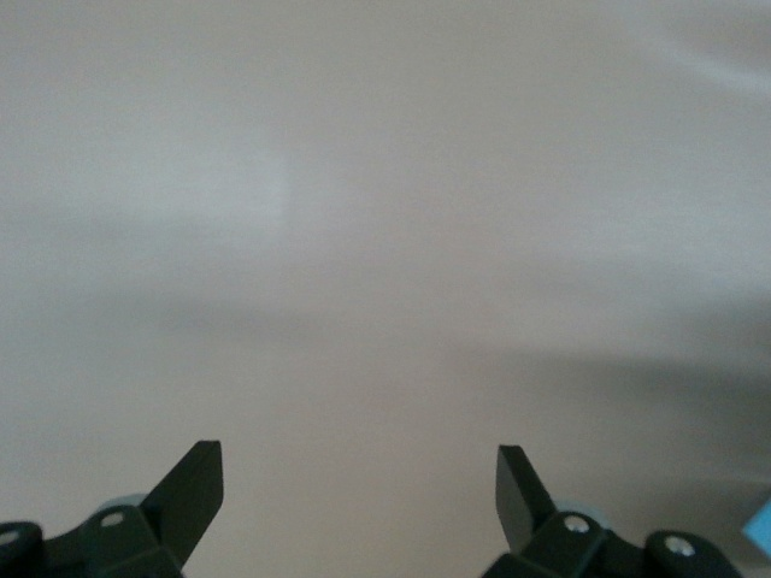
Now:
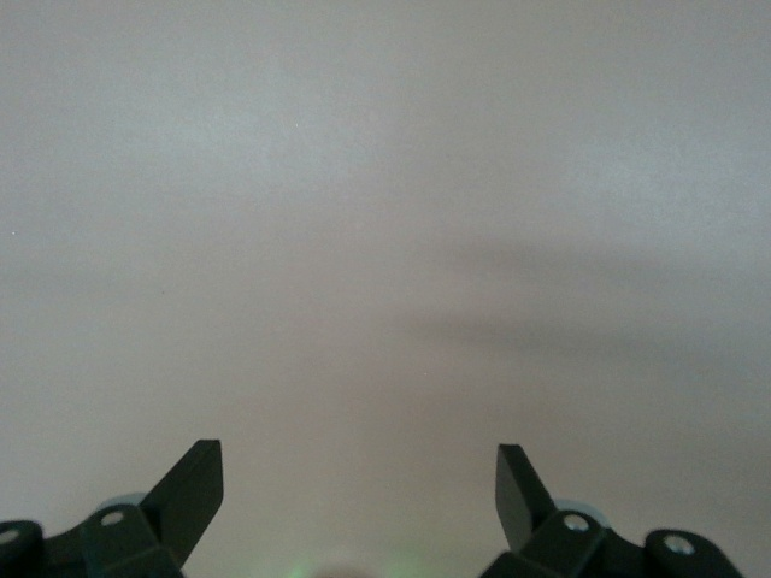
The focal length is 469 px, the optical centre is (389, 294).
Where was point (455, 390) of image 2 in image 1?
[265, 528]
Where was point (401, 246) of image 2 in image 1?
[192, 352]
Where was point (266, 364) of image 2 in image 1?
[51, 483]
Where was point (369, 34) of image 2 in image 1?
[145, 112]
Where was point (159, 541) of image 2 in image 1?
on the gripper
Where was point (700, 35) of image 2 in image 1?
[533, 102]
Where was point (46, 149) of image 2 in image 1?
out of view
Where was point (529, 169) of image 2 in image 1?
[335, 263]
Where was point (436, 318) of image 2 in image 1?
[237, 439]
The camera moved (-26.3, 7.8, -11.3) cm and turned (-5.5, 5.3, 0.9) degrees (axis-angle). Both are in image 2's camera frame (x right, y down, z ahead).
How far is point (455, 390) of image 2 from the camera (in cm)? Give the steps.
In image 1: (265, 528)
Lens distortion: small
Corrected for the turn = (265, 528) rotated by (5.5, -5.3, -0.9) degrees = (227, 482)
Disparity in x = 227 - 455 = -228 px
Pixels from centre = 227 - 389 = -162 px
Depth = (focal length × move right - pixels from centre × move ahead) / disparity = (469 × (-26.3) - (-162) × (-11.3)) / (-228) = (-12334.7 - 1830.6) / (-228) = -14165.3 / (-228) = 62.1 cm
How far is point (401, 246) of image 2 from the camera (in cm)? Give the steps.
In image 1: (192, 352)
Lens distortion: small
Corrected for the turn = (192, 352) rotated by (5.5, -5.3, -0.9) degrees = (141, 312)
Disparity in x = 141 - 401 = -260 px
Pixels from centre = 141 - 389 = -248 px
Depth = (focal length × move right - pixels from centre × move ahead) / disparity = (469 × (-26.3) - (-248) × (-11.3)) / (-260) = (-12334.7 - 2802.4) / (-260) = -15137.1 / (-260) = 58.2 cm
